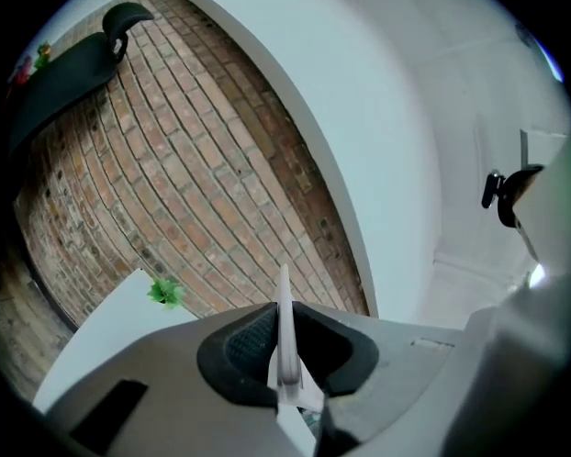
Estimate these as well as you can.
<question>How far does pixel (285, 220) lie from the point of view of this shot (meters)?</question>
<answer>I'd say 0.535 m.</answer>
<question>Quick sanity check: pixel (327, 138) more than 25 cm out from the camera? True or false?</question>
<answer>True</answer>
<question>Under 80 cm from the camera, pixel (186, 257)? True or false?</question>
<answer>True</answer>
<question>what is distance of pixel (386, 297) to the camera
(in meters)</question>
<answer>Its depth is about 0.768 m.</answer>
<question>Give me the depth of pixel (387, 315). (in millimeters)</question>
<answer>867 mm, roughly.</answer>
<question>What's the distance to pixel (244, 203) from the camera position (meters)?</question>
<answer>0.460 m from the camera.</answer>
